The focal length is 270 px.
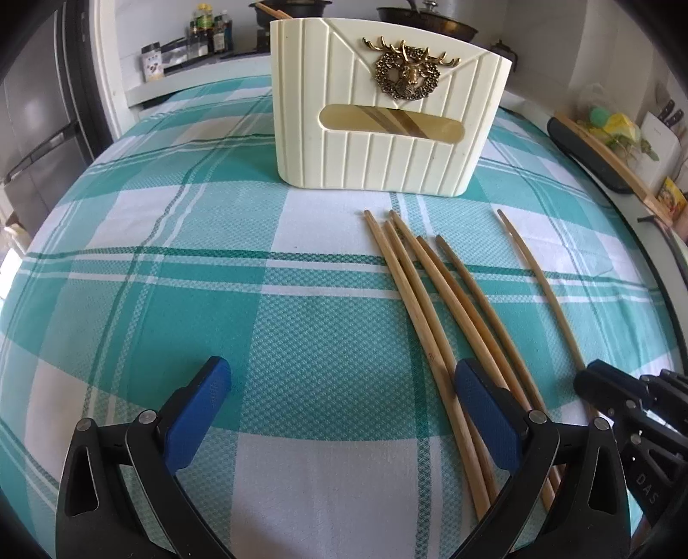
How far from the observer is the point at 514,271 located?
0.155 m

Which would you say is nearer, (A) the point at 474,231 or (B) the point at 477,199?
(A) the point at 474,231

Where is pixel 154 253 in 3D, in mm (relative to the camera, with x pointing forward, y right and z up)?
(143, -123, 20)

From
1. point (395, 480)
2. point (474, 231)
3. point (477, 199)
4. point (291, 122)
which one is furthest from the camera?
point (477, 199)

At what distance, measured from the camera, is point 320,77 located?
11.6cm

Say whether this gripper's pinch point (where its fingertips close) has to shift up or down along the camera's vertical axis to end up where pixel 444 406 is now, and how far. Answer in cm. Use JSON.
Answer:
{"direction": "down", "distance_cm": 2.0}

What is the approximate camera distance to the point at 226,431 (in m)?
0.092

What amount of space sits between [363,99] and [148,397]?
198 millimetres

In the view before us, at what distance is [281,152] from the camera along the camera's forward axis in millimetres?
166

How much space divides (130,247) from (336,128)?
0.541ft

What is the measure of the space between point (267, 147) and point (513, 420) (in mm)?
267

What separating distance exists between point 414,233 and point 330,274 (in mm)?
65

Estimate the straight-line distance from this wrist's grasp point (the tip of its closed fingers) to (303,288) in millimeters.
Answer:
38

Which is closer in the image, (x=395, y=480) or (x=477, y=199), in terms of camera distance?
(x=395, y=480)

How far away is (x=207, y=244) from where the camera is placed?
0.150 metres

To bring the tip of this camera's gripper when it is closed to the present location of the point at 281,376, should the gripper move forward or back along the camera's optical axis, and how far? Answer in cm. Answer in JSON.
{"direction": "back", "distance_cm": 2.1}

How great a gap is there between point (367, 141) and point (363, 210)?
0.155 feet

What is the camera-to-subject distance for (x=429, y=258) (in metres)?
0.147

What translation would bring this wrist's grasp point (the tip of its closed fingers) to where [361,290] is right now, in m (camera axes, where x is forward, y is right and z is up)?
(0.007, 0.011, 0.032)

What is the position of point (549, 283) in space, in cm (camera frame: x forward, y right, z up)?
(15.1, 15.3, 0.1)

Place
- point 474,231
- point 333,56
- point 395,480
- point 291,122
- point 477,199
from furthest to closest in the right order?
point 477,199 → point 474,231 → point 291,122 → point 333,56 → point 395,480

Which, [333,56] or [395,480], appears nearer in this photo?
[395,480]

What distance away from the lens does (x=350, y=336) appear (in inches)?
4.83

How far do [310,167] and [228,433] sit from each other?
16.4cm

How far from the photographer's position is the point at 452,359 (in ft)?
0.368

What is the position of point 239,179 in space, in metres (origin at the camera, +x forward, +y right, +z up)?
(0.190, -0.082, 0.085)

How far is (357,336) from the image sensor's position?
0.403ft
